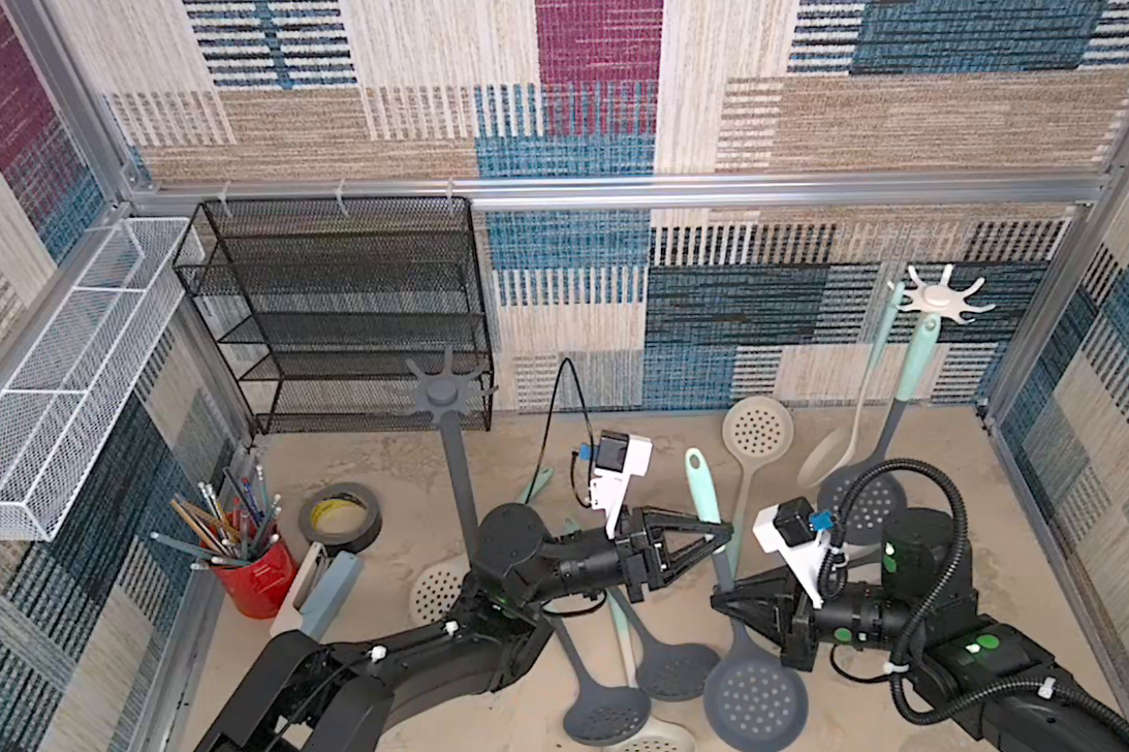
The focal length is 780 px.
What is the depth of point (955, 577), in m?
0.609
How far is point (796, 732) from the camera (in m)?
0.767
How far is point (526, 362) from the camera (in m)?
1.188
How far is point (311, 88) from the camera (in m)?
0.863
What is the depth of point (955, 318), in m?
0.755
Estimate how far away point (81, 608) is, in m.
0.872
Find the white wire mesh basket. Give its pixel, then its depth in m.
(20, 468), 0.720 m
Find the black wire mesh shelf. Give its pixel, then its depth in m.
(326, 311), 1.102 m
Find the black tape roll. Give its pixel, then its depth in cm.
(373, 511), 108.8 cm
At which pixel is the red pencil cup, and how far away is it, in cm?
(254, 570), 93.2 cm
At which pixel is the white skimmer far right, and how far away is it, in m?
(757, 430), 1.175 m
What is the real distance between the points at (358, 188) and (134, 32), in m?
0.260
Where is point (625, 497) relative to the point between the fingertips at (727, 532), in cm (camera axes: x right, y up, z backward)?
-9.5, 3.2, 1.5
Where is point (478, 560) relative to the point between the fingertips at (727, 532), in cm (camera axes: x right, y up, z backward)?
-21.8, -1.9, 7.5
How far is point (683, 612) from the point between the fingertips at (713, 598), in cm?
26.4
